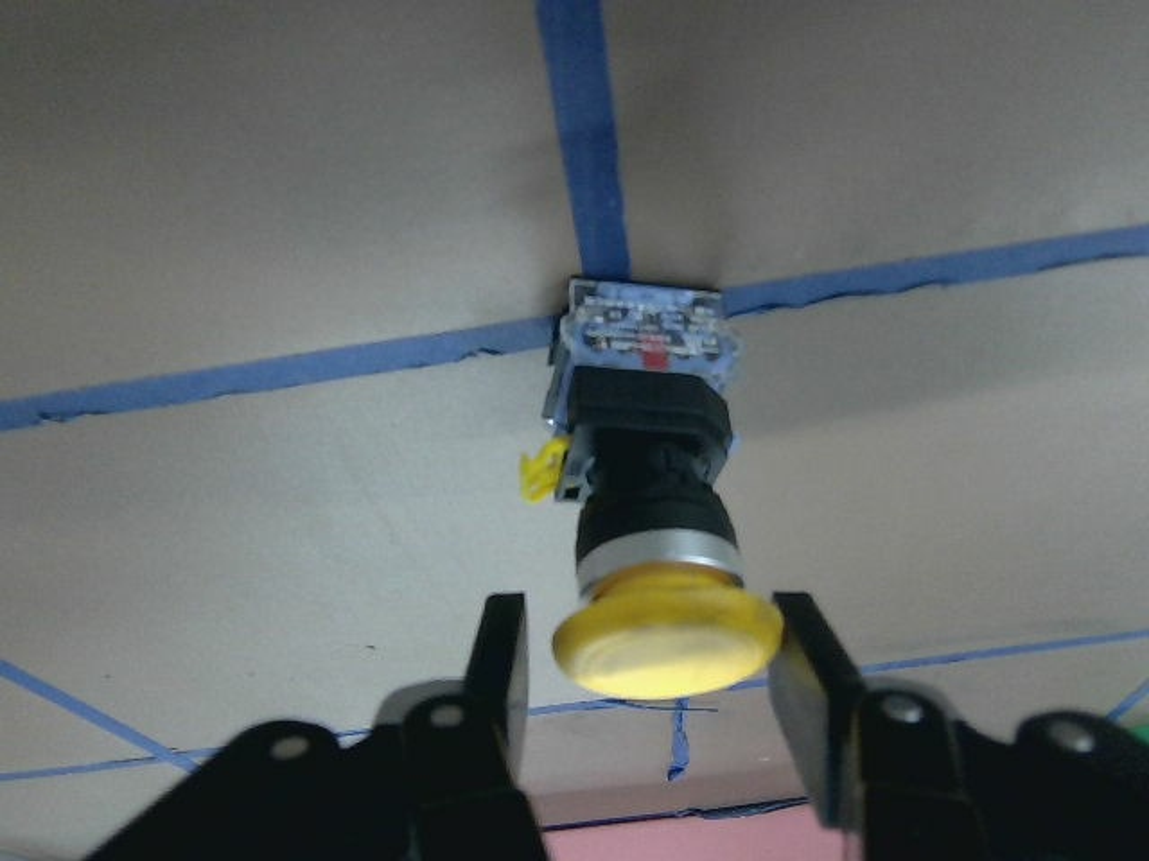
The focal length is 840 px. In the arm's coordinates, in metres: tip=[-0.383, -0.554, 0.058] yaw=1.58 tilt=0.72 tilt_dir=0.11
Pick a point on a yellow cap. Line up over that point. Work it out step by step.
Yellow cap: at (666, 643)
Where the gripper would land: (615, 378)
Gap right in the picture ≈ 0.000 m
Gap up in the picture ≈ 0.026 m (measured in the arm's xy plane; from this camera angle, the point appears below the landing spot)
Picture right, in the arm's axes = (cos(yaw), sin(yaw)) = (cos(1.58), sin(1.58)) = (-0.009, 1.000)
Picture up, in the arm's axes = (-sin(yaw), cos(yaw)) = (-1.000, -0.009)
Move = gap right · picture right + gap up · picture up = 0.000 · (-0.009, 1.000) + 0.026 · (-1.000, -0.009) = (-0.026, 0.000) m
New position = tip + move = (-0.383, -0.554) + (-0.026, 0.000) = (-0.409, -0.554) m
Distance to move = √((-0.026)² + 0.000²) = 0.026 m
Lined up before the move (within 0.02 m)? 0.026 ≥ 0.02, so no
